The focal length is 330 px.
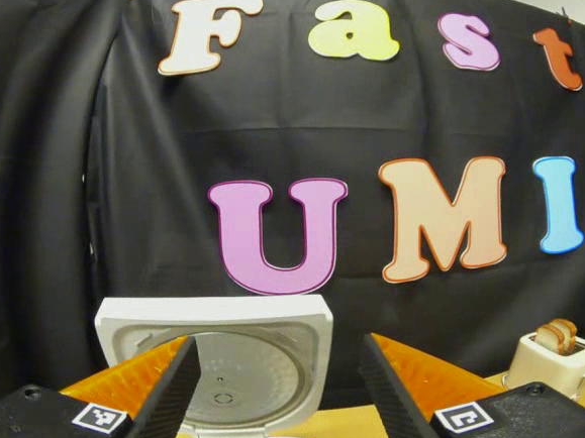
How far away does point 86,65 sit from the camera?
0.574 metres

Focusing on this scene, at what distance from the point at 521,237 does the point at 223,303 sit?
2.416 ft

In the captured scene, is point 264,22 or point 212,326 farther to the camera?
point 264,22

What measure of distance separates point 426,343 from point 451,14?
985 millimetres

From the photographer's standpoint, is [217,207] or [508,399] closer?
[508,399]

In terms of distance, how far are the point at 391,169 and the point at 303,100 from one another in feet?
0.856

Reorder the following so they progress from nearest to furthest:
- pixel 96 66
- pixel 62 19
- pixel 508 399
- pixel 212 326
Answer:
1. pixel 508 399
2. pixel 212 326
3. pixel 62 19
4. pixel 96 66

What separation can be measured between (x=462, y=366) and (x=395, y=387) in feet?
2.614

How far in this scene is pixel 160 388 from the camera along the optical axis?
0.318 feet

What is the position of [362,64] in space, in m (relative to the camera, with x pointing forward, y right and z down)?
(0.665, 0.168, -0.410)

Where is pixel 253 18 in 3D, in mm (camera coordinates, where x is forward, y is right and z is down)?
(694, -101, -598)

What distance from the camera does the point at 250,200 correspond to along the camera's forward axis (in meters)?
0.686

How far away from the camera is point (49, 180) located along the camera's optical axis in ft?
1.687

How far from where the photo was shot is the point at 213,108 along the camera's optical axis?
2.276 ft

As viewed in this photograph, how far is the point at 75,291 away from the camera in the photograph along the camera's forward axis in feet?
1.829

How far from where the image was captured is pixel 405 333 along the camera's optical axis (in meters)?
0.680

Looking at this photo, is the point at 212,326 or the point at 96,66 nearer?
the point at 212,326

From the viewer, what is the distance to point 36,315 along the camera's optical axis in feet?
1.500

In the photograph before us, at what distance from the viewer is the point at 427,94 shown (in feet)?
2.142

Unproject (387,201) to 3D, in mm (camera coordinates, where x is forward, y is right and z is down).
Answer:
(660, 201, -40)

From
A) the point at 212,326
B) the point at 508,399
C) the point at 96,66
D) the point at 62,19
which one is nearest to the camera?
the point at 508,399

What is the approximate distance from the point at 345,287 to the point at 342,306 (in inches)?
1.95

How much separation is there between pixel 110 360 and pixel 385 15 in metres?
0.954
